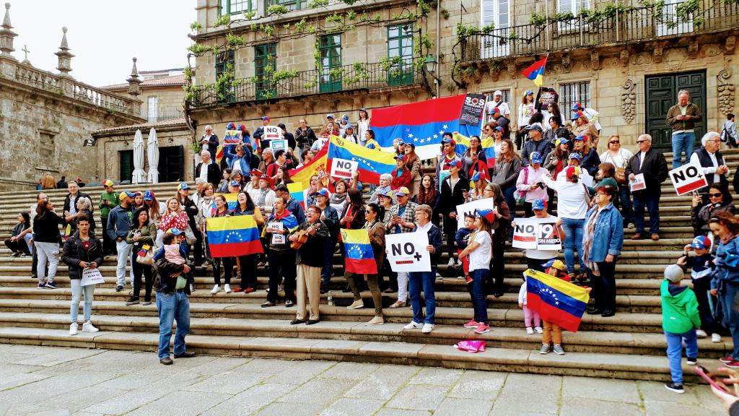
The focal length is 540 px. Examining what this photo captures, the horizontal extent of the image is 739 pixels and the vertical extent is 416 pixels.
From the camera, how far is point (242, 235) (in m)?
10.5

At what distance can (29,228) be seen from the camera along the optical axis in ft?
46.0

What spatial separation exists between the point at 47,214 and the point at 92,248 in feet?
10.1

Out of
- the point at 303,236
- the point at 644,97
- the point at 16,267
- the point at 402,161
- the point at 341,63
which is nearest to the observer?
the point at 303,236

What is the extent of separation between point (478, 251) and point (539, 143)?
4358 millimetres

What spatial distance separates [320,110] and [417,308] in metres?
17.3

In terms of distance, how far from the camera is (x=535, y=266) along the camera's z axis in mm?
8219

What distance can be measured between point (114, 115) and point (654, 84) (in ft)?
101

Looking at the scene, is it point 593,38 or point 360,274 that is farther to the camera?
point 593,38

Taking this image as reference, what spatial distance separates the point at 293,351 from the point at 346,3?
19.4m

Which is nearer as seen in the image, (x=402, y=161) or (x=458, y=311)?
(x=458, y=311)

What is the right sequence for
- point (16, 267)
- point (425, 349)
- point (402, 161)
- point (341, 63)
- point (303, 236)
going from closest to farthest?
point (425, 349) < point (303, 236) < point (402, 161) < point (16, 267) < point (341, 63)

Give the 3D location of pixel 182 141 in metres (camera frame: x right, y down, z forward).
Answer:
(-10.78, -3.86, 30.92)

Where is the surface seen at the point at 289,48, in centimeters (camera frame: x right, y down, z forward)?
(-381, -753, 2533)

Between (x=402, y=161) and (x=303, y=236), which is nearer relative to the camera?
(x=303, y=236)

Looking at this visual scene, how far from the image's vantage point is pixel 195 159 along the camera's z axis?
88.4 ft

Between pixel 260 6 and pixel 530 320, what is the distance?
23.0 m

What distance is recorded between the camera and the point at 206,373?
24.9 feet

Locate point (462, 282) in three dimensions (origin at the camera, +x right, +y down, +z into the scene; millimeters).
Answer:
(1626, 1310, 9383)

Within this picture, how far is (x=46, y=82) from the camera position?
3011cm

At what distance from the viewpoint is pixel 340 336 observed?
855 centimetres

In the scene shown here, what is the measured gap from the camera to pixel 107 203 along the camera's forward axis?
13.6 m

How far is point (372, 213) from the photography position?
9227 millimetres
